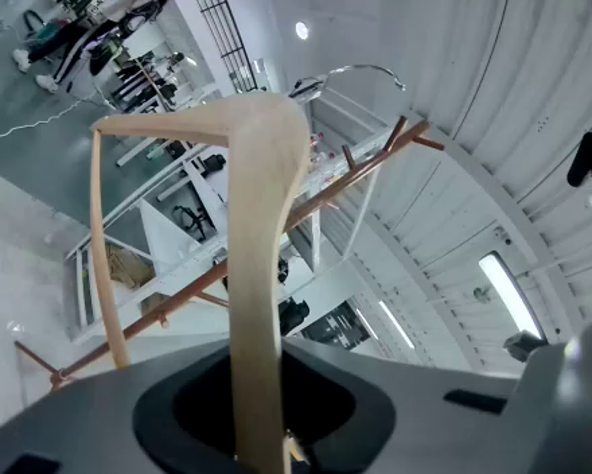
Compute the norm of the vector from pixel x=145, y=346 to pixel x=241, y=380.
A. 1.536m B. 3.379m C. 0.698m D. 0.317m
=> A.
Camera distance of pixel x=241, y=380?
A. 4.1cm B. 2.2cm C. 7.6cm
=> C.
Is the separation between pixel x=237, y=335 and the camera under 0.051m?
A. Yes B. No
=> B.
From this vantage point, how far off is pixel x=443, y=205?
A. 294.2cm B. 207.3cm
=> B.
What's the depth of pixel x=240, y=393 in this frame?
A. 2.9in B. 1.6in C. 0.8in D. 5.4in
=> A.
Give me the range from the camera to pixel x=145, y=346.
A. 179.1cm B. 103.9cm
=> B.
